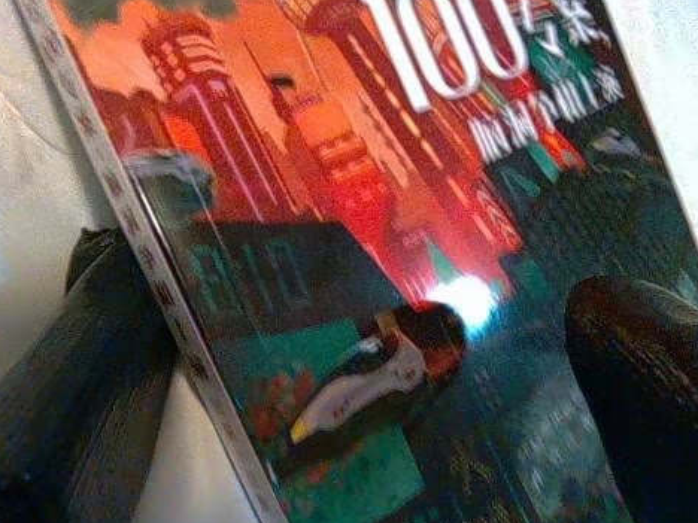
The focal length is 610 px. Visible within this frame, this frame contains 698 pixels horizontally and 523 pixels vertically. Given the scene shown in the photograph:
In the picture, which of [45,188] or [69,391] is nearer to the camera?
[69,391]

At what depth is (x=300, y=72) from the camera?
0.323 ft

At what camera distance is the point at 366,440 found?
0.096 m

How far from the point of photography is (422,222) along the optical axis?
0.355 ft

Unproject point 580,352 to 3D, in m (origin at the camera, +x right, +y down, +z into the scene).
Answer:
(0.036, 0.014, 0.096)

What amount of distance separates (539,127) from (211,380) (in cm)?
9.0

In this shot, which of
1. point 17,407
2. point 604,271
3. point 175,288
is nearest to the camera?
point 17,407

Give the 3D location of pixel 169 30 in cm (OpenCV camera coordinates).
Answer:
(-2.6, -3.4, 8.7)

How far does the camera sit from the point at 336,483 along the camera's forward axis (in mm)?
92

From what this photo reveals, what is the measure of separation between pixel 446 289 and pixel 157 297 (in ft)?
0.166

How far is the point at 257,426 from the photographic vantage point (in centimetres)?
8.6

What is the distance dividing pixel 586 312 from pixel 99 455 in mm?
70

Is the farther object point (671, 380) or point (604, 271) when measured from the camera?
point (604, 271)

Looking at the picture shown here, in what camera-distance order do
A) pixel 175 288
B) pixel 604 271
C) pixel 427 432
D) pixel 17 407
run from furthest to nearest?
pixel 604 271, pixel 427 432, pixel 175 288, pixel 17 407

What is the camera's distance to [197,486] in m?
0.088

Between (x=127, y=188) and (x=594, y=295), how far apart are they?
2.71 inches

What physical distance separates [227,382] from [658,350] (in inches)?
2.17

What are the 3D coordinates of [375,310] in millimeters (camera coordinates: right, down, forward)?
(4, 8, 100)

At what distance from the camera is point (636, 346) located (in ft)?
0.256

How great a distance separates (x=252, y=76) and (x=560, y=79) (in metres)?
0.081

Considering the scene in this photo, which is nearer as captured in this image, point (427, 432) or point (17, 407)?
point (17, 407)

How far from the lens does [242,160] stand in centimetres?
9.0

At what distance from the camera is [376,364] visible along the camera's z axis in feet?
0.324
